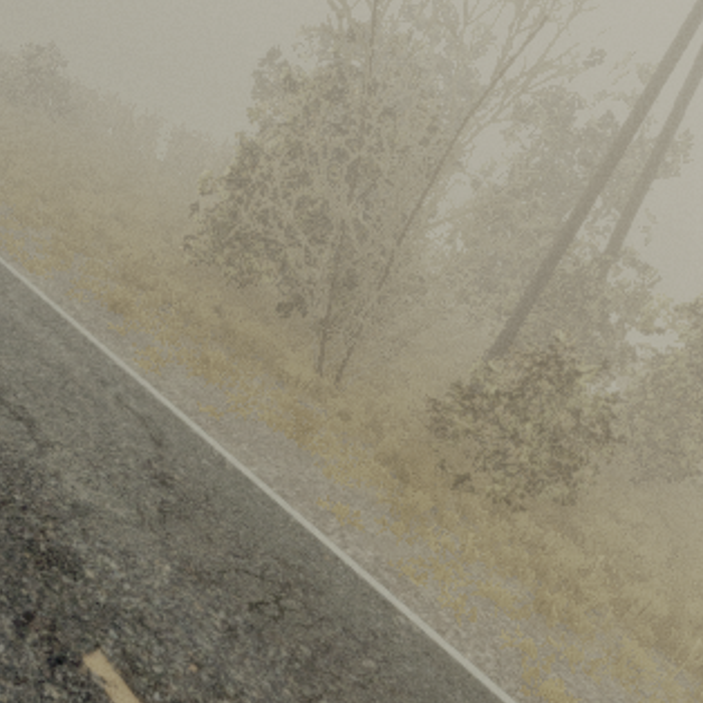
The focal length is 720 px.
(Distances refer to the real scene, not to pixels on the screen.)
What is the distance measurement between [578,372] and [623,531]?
3013 millimetres

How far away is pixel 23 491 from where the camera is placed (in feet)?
21.6

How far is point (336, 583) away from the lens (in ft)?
25.0

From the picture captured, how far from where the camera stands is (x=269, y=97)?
19875 millimetres

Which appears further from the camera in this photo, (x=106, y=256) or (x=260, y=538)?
(x=106, y=256)

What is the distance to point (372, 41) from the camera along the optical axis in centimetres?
1202

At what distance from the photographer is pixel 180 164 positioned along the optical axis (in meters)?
28.5

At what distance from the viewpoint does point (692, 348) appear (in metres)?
13.6

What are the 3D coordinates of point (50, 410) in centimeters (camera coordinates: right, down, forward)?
(-367, 72, 820)

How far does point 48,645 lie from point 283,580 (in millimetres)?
2696

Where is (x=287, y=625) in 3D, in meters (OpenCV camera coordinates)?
(-0.62, 2.61, 6.56)

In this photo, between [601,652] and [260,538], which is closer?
[260,538]

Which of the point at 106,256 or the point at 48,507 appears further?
the point at 106,256

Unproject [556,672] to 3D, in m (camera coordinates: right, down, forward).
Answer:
(2.25, 3.64, 8.22)

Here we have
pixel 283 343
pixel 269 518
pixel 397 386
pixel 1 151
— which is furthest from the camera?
pixel 1 151

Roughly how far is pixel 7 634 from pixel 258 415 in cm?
634

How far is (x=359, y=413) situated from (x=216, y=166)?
689 inches

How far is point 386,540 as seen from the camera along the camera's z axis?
30.5 ft

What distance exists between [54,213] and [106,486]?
433 inches

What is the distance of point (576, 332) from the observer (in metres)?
15.9

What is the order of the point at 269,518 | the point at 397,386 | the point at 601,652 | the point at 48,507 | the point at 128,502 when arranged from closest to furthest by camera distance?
the point at 48,507 < the point at 128,502 < the point at 269,518 < the point at 601,652 < the point at 397,386

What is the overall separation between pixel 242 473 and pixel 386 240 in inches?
216
